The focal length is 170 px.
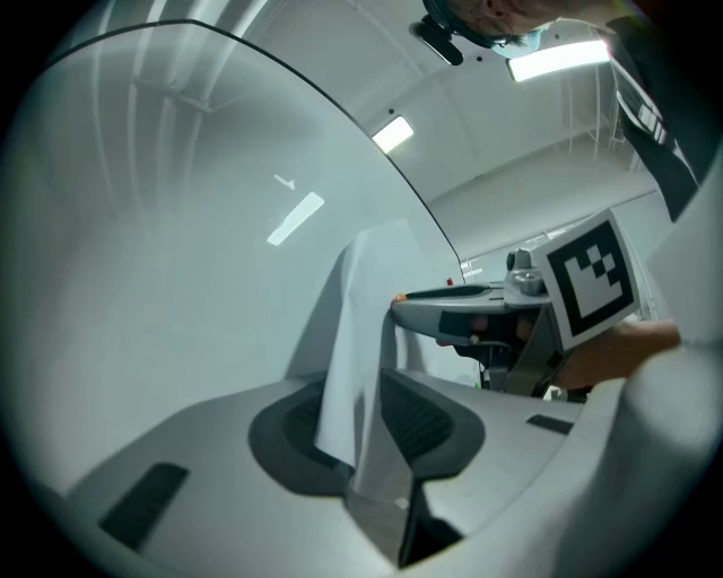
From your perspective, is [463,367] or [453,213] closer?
[463,367]

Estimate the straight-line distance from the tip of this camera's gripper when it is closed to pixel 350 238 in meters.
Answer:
0.113

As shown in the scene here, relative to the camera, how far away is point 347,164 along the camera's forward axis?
0.648 ft

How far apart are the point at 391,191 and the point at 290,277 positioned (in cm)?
28.2

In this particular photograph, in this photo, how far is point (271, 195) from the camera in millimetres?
102

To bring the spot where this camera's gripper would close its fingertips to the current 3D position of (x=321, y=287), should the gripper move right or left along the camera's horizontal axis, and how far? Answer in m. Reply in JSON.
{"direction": "left", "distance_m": 0.037}

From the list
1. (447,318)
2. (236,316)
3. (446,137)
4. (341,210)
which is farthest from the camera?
(446,137)

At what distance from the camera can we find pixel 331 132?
19.4cm

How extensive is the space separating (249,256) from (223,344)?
1.87 inches

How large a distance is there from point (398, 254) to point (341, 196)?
9.9 cm

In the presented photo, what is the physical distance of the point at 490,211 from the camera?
2042 millimetres

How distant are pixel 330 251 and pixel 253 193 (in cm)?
6.9

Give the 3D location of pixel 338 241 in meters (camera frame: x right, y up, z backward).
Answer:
(-0.021, 0.040, -0.143)

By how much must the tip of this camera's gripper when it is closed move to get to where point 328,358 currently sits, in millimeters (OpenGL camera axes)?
(-33, 3, -5)

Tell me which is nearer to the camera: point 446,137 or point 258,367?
point 258,367

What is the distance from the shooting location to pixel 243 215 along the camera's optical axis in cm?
8.4

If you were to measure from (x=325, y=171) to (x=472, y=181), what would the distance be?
3154 millimetres

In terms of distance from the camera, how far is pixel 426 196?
2.439 m

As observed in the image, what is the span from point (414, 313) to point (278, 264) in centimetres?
11.8

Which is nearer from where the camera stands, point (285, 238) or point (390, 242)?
point (285, 238)

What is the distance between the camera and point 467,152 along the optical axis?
167.0 centimetres

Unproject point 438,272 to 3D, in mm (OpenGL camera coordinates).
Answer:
(177, 36, -379)

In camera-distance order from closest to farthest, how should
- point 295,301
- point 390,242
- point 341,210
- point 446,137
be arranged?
point 295,301, point 341,210, point 390,242, point 446,137

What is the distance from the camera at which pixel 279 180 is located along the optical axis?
0.110 meters

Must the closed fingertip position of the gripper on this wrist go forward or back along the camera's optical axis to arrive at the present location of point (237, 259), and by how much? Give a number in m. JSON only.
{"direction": "back", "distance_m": 0.033}

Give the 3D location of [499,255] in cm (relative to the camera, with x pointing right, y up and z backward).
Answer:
(188.0, 44.3, -196.2)

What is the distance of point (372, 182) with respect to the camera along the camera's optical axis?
0.239m
